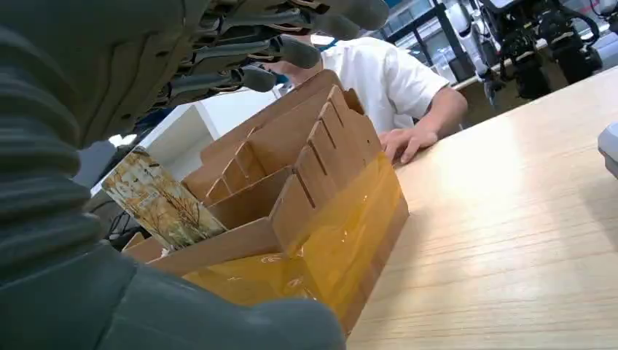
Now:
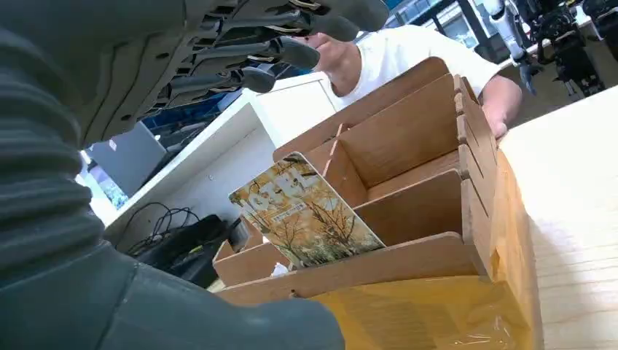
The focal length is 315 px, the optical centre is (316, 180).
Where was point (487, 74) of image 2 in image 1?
[433, 88]
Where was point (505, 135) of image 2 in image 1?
[435, 145]
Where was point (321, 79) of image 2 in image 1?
hidden
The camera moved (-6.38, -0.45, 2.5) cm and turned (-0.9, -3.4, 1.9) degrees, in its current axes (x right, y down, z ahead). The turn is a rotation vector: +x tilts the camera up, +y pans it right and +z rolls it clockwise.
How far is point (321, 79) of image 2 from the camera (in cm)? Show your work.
Match in image 1: hidden, so can't triangulate
Depth: about 59.3 cm
